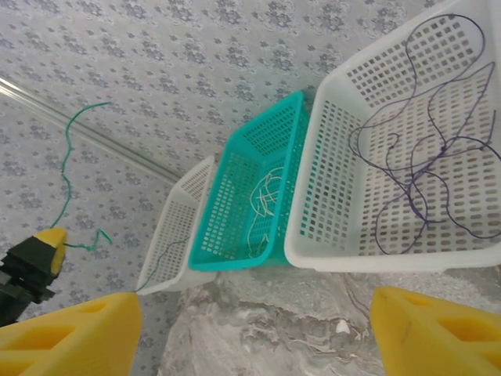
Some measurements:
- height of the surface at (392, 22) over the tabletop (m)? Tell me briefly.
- Its height is 0.088 meters.
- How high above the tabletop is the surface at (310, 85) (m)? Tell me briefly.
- Its height is 0.083 meters.
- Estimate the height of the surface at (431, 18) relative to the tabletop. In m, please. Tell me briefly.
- It's 0.105 meters up.
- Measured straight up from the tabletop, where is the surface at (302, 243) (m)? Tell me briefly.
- Its height is 0.088 meters.
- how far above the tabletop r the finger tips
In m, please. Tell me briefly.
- The tips are 0.311 meters up.
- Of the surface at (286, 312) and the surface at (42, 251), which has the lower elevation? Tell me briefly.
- The surface at (286, 312) is lower.
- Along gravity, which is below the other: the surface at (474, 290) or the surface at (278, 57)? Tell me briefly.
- The surface at (474, 290) is lower.
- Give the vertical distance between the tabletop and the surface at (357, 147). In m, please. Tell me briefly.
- Its height is 0.018 meters.
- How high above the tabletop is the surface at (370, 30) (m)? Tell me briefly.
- Its height is 0.100 meters.
